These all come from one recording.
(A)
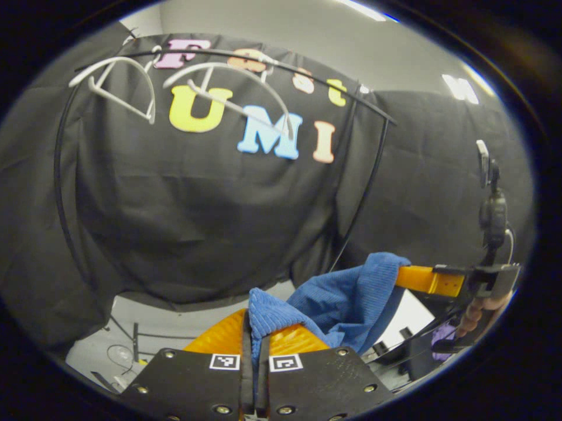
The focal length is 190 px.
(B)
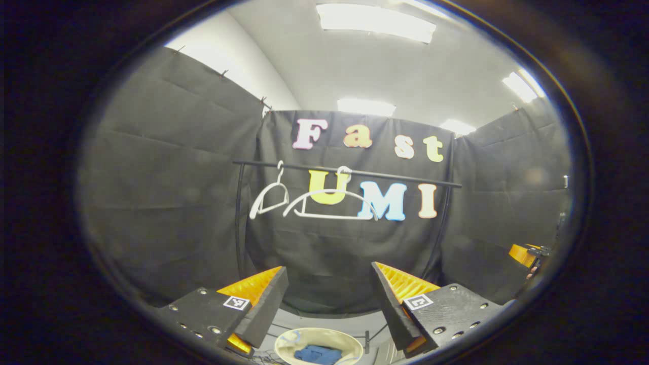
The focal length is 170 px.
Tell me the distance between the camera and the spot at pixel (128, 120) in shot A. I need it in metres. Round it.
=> 0.54 m.
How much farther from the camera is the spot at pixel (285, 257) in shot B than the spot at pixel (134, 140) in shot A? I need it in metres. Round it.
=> 0.56 m.
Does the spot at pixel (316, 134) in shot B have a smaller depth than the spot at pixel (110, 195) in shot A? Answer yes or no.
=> No.
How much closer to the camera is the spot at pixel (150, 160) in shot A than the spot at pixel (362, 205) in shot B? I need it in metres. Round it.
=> 0.47 m.
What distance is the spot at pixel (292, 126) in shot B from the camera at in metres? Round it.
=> 1.25 m.
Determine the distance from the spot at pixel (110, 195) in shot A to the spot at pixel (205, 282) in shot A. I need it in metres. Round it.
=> 0.85 m.
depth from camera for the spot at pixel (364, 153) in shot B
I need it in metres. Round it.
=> 1.18 m.
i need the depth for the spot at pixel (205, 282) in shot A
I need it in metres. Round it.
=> 1.08 m.
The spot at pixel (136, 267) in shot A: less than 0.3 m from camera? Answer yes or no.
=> No.
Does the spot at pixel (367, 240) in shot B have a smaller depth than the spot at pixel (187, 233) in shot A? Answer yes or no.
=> No.
